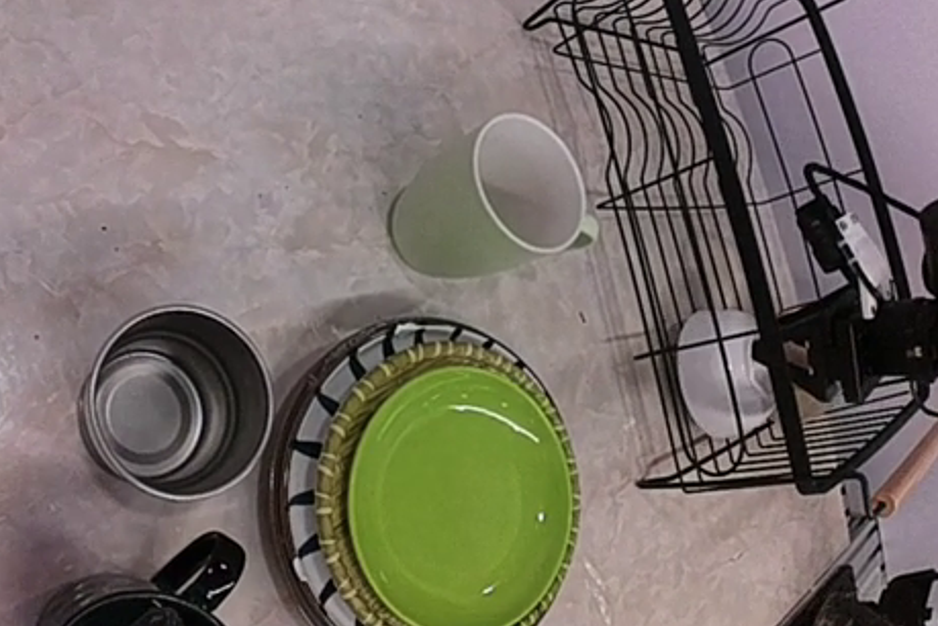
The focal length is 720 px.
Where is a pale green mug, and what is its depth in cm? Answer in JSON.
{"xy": [462, 199], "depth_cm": 37.5}
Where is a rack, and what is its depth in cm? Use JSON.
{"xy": [759, 66], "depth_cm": 85.2}
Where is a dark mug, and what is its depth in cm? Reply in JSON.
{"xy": [90, 608], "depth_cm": 21.6}
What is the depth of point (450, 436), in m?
0.390
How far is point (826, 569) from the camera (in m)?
0.706
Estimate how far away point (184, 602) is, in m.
0.240
